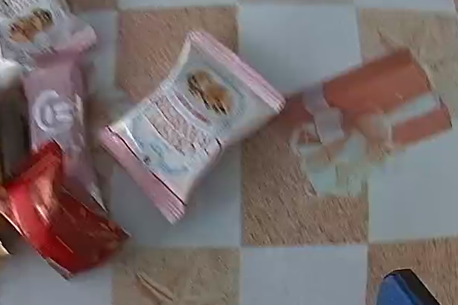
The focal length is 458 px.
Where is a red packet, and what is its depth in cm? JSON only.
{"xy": [60, 215], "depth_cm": 20.0}
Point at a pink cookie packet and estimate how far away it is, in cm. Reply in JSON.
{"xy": [193, 123], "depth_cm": 21.5}
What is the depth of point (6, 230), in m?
0.21
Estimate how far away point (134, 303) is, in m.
0.22
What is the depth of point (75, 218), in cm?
20.5
